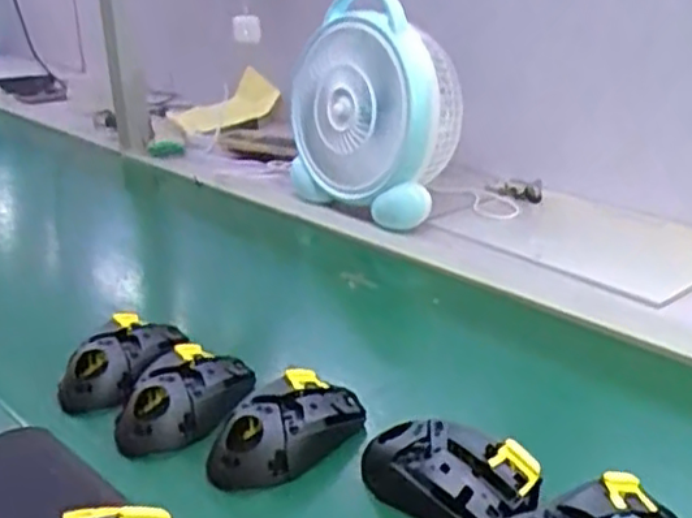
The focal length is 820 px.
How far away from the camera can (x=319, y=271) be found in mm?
1078

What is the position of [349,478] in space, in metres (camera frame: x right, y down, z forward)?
(0.002, 0.144, 0.541)

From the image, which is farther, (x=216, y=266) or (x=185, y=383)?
(x=216, y=266)

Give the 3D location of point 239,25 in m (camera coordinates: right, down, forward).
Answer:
(-0.161, -0.355, 1.245)

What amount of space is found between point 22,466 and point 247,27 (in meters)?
0.882

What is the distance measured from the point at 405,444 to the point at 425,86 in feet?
1.478

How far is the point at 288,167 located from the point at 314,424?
23.74 inches

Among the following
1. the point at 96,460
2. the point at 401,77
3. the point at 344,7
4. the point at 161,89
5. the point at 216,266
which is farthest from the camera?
the point at 161,89

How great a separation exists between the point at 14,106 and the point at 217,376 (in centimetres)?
112.1

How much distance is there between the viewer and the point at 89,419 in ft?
1.992

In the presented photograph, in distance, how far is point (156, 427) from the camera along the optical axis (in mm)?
567

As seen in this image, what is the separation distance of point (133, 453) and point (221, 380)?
0.080m

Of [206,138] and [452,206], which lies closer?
[452,206]

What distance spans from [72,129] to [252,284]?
1.491 feet

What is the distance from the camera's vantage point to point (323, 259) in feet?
3.434

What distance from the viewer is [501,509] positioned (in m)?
0.471

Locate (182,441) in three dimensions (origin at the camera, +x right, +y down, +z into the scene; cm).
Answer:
(-11.3, 12.6, 57.4)

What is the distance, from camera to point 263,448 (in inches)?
20.52

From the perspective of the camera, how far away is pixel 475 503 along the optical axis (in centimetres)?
47.0

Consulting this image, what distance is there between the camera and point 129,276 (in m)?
1.194

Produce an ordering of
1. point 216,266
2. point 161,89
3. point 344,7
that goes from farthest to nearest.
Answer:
1. point 161,89
2. point 216,266
3. point 344,7

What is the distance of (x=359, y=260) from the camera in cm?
98.3

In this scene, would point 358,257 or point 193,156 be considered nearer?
point 358,257
